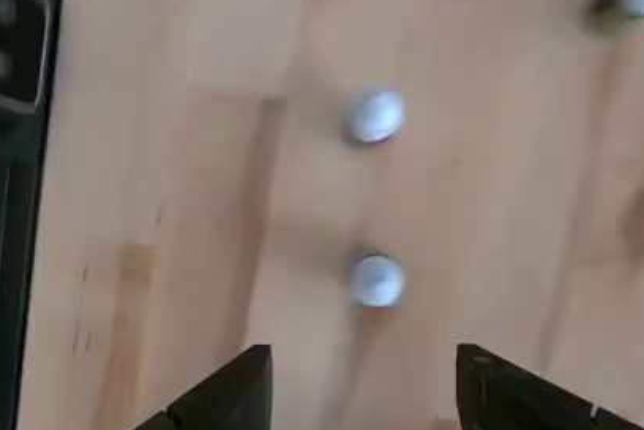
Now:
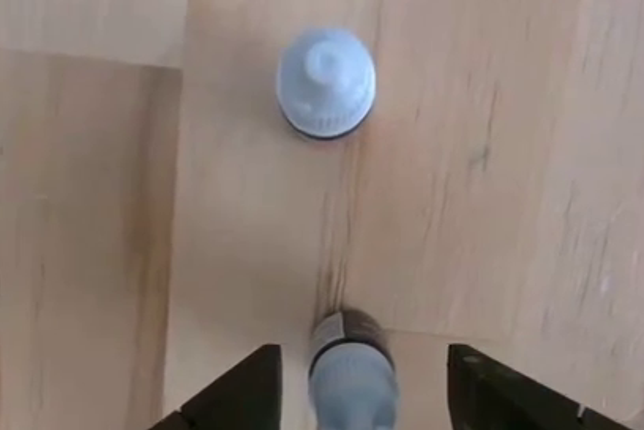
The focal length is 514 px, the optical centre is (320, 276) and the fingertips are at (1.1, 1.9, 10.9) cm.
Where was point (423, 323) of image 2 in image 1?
[419, 259]
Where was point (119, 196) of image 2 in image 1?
[239, 170]
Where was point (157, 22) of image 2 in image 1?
[273, 71]
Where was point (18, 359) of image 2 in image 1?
[163, 267]
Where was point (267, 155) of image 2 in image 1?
[329, 153]
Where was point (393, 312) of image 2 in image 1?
[399, 250]
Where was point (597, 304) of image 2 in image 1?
[521, 259]
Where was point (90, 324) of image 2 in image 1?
[211, 249]
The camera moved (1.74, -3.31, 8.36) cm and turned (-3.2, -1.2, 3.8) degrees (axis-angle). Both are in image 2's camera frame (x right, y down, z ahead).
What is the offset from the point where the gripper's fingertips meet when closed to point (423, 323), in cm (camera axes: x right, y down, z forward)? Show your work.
Same point in image 1: (419, 259)
Lens distortion: small
Corrected for the turn = (419, 259) rotated by (3.2, 1.2, -3.8) degrees = (428, 223)
Disparity in y = 223 - 323 = -100 px
Pixels from centre = 223 - 276 = -53 px
Depth = (focal length * move down - pixels from centre * move ahead) / disparity = (514 * (-3.31) - (-53) * 8.36) / (-100) = (-1701.34 - (-443.08)) / (-100) = -1258.26 / (-100) = 12.6 cm
Right of the camera = (x - centre x) * depth / focal length = (423 - 320) * 12.6 / 514 = 2.5 cm
Down from the camera = (y - centre y) * depth / focal length = (323 - 276) * 12.6 / 514 = 1.2 cm
Offset = (right, down, depth) - fingertips = (2.5, 1.2, 12.6) - (1.1, 1.9, 10.9) = (1.4, -0.7, 1.7) cm
Between the fingers? no
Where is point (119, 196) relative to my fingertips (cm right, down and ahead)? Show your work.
Same point in image 1: (239, 170)
Lens distortion: small
Corrected for the turn = (239, 170) rotated by (3.2, 1.2, -3.8) degrees = (241, 145)
Disparity in x = 241 - 119 = 122 px
Pixels from centre = 241 - 320 = -79 px
Depth = (focal length * move right - pixels from centre * move ahead) / disparity = (514 * 1.74 - (-79) * 8.36) / 122 = (894.36 - (-660.44)) / 122 = 1554.8 / 122 = 12.7 cm
Right of the camera = (x - centre x) * depth / focal length = (119 - 320) * 12.7 / 514 = -5.0 cm
Down from the camera = (y - centre y) * depth / focal length = (196 - 276) * 12.7 / 514 = -2.0 cm
Offset = (right, down, depth) - fingertips = (-5.0, -2.0, 12.7) - (1.1, 1.9, 10.9) = (-6.1, -3.9, 1.8) cm
Between the fingers? no
